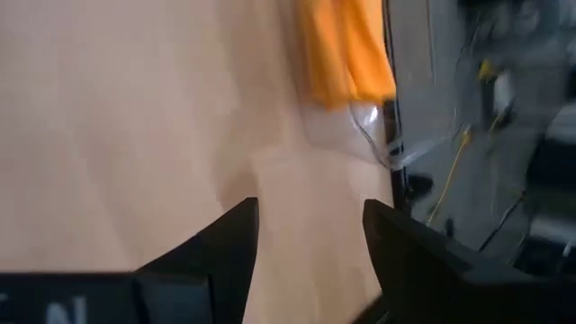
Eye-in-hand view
* **the surface at (239, 113) depth estimate:** 12 in
* **closer: the surface at (438, 272) or the surface at (356, 200):** the surface at (438, 272)
* **the surface at (229, 180) distance from viewpoint:** 12 in
* **true distance the surface at (356, 200) to the surface at (351, 233):** 2 in
* **the surface at (351, 233) distance from lens:** 17 in
* **straight-line distance the surface at (353, 260) to the surface at (138, 13):** 16 in
* **shallower of the surface at (353, 260) and the surface at (138, 13):** the surface at (138, 13)
